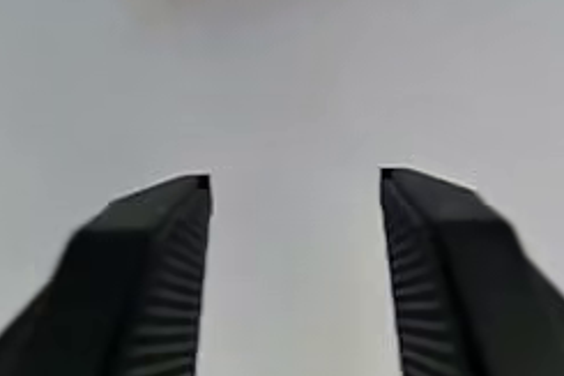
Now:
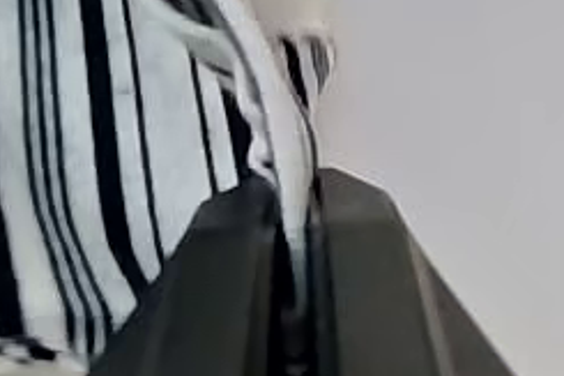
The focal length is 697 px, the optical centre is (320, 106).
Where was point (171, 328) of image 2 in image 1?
on the gripper
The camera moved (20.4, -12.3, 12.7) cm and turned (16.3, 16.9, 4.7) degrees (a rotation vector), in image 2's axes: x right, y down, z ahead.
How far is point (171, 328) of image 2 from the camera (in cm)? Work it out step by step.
In image 1: it moves with the camera, so can't triangulate
Depth ≈ 6.5 cm
